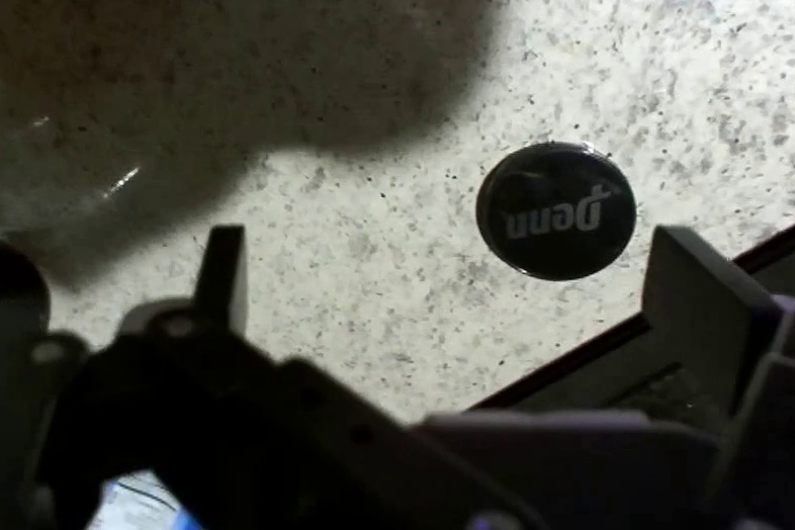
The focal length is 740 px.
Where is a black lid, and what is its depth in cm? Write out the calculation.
Pixel: (556, 211)
Endpoints: (475, 211), (636, 211)
Span in pixels = 636 - 475 = 161 px
Actual span ~ 8.0 cm
Distance = focal length * actual span / span in pixels = 740 * 8.0 / 161 = 36.8 cm
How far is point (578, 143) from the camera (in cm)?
38.0
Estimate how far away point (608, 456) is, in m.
0.090
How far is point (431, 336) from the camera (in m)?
0.436
